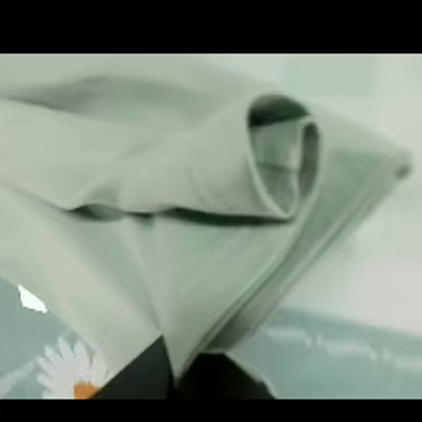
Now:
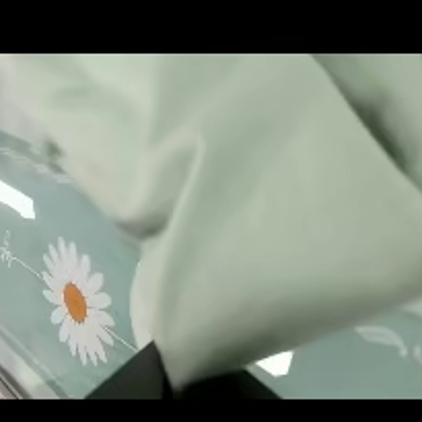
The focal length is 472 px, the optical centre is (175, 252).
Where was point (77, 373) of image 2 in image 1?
out of view
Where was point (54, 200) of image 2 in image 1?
out of view
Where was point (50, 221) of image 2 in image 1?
out of view
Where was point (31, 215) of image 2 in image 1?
out of view
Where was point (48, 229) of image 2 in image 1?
out of view
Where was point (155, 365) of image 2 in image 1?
on the gripper
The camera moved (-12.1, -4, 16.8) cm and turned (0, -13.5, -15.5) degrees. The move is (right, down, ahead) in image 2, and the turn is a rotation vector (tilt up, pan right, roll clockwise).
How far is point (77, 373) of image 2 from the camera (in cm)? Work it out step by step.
Match in image 1: out of view, so can't triangulate
Depth ~ 51.3 cm
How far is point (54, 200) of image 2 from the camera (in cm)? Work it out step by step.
Match in image 1: out of view, so can't triangulate
Depth ~ 44.7 cm
